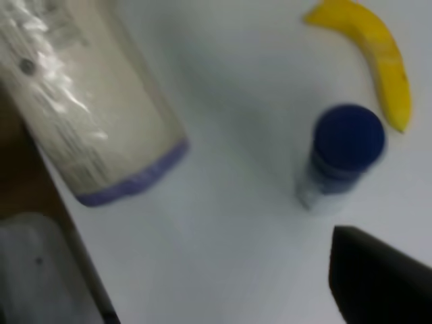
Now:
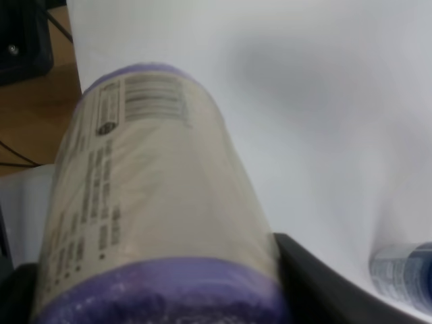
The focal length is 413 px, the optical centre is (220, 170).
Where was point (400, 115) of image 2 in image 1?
[296, 81]
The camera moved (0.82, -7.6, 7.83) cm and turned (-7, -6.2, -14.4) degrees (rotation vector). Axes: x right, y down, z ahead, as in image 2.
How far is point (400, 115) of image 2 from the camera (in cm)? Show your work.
Match in image 1: (296, 81)
Lens distortion: small
Without the rotation = (296, 81) rotated by (7, 6.2, 14.4) degrees = (374, 53)
Disparity in y = 53 - 115 = -62 px
Pixels from centre = 53 - 170 = -117 px
Depth = (focal length × move down - pixels from centre × move ahead) / disparity = (413 × (-7.6) - (-117) × 7.83) / (-62) = (-3138.8 - (-916.11)) / (-62) = -2222.69 / (-62) = 35.8 cm
